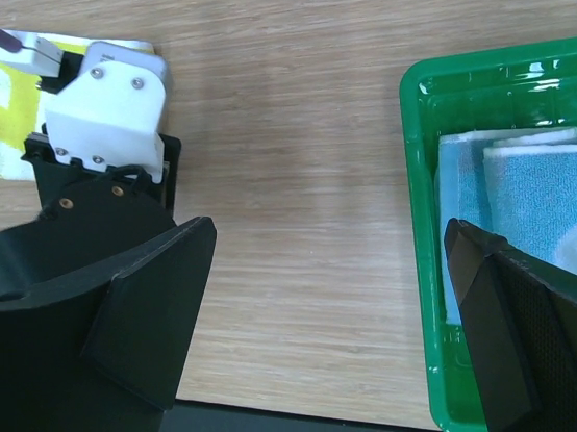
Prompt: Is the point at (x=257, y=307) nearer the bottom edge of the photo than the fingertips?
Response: yes

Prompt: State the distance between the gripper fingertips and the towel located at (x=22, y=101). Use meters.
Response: around 0.393 m

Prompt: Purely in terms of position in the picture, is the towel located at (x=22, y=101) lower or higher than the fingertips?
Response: higher

